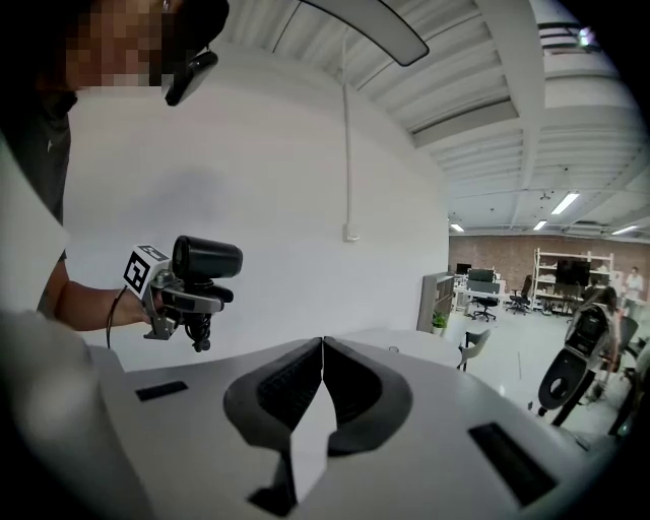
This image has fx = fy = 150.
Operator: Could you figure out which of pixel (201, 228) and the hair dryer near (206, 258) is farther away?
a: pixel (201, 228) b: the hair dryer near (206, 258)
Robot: a
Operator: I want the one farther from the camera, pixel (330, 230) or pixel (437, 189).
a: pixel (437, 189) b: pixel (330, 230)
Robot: a
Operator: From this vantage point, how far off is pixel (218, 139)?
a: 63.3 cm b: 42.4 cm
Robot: b
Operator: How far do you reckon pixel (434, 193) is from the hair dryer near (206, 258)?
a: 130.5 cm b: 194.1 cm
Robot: b
